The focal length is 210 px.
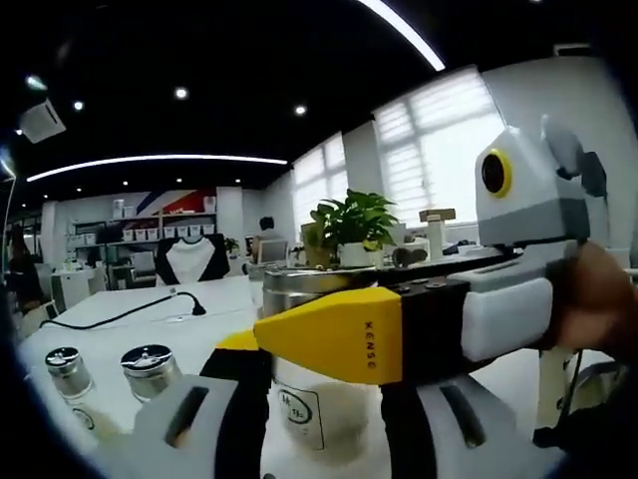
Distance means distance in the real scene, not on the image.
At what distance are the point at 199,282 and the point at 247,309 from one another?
597mm

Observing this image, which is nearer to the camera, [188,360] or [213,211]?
[188,360]

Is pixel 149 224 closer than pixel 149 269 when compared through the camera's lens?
No

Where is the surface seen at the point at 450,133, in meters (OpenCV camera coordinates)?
(1.376, -1.155, 1.809)

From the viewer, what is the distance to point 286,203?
183.76 inches

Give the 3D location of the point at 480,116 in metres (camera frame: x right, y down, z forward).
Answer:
(1.632, -1.275, 1.464)

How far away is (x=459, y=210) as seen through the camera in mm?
1874

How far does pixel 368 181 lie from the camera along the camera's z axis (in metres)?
2.789

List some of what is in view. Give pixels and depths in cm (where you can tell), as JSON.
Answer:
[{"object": "seasoning bottle", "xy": [325, 414]}, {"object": "potted plant", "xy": [353, 224], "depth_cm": 83.9}]

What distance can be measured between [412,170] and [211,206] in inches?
173.62

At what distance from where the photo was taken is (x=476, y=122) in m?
1.529

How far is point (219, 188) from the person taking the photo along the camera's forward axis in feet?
15.510

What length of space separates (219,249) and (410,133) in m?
2.419

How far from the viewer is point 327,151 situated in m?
3.465

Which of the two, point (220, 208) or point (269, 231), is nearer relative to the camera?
point (269, 231)

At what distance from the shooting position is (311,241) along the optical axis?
2.825 ft

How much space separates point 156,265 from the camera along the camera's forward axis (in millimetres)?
898

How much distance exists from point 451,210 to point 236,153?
4089 mm
